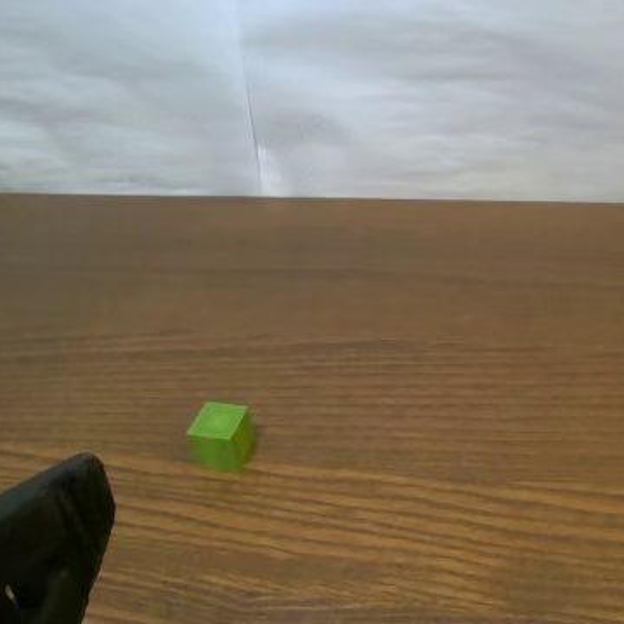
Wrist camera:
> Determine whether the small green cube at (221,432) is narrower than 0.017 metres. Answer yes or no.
no
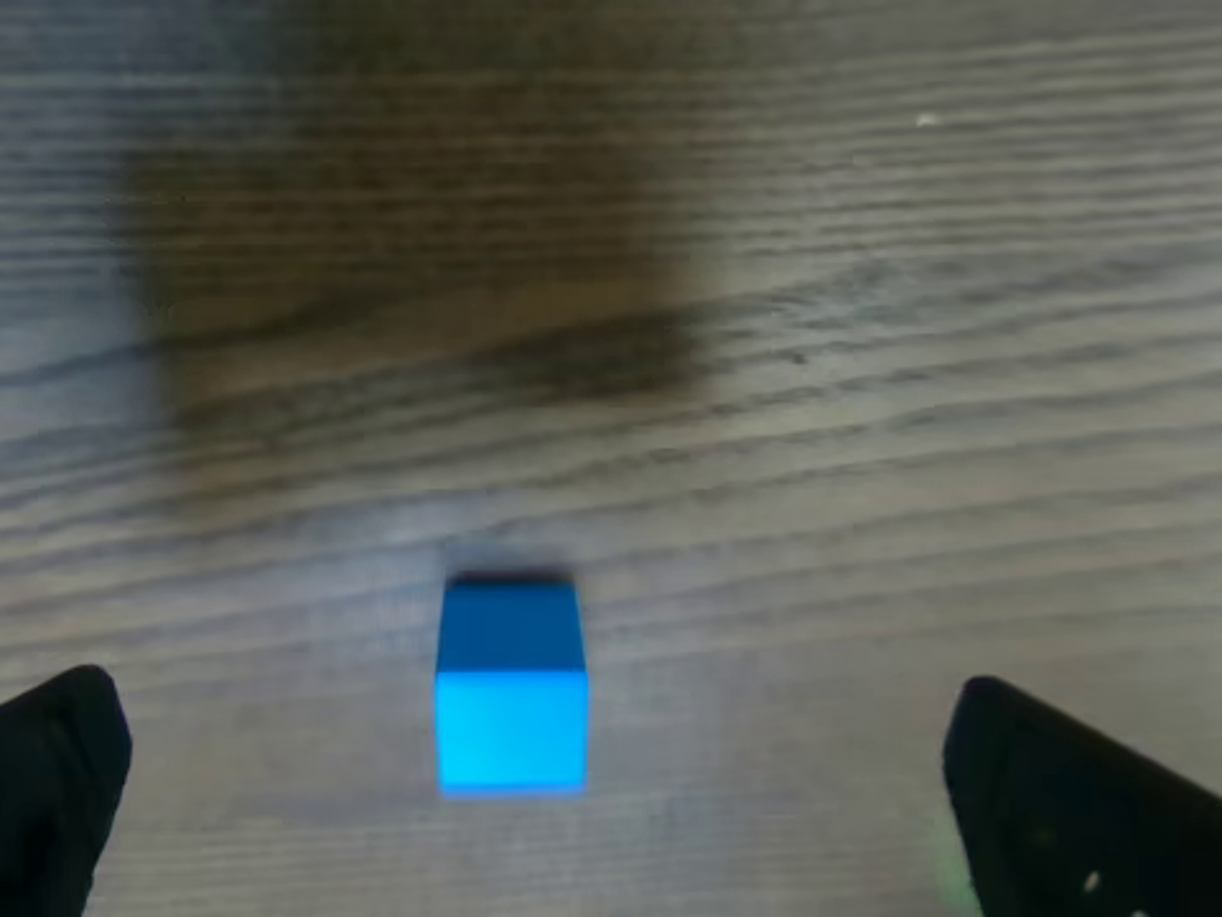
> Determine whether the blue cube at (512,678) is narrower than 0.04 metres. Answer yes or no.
yes
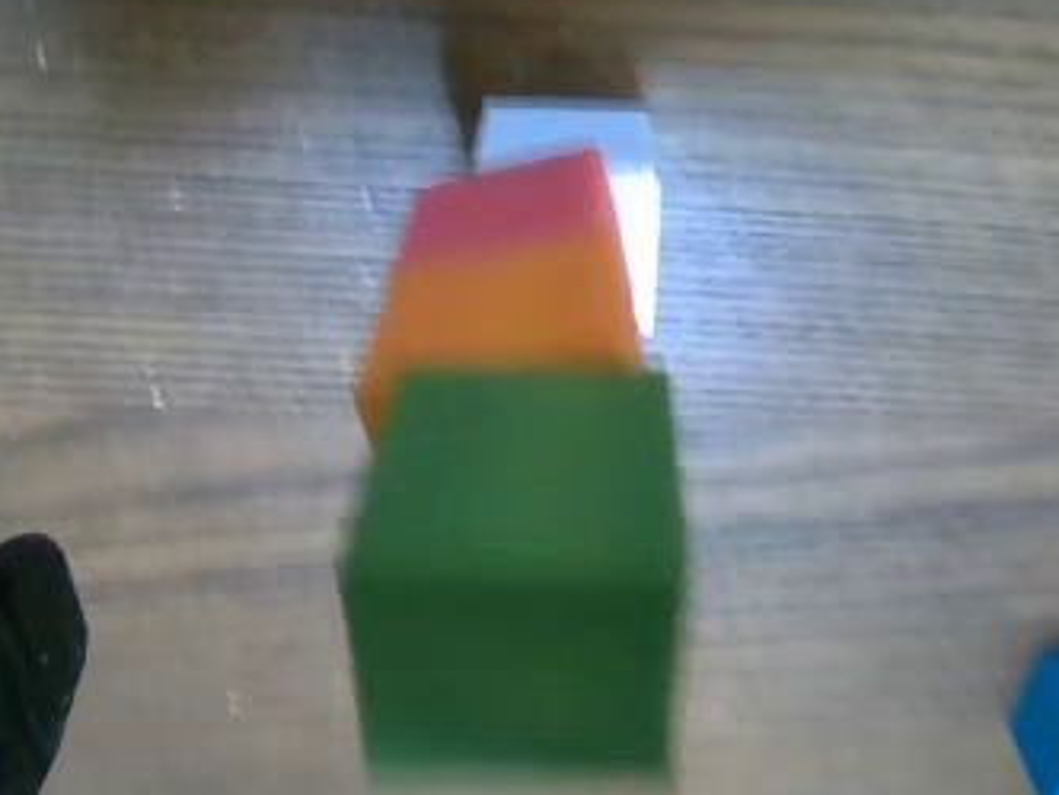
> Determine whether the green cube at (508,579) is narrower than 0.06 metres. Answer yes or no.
yes
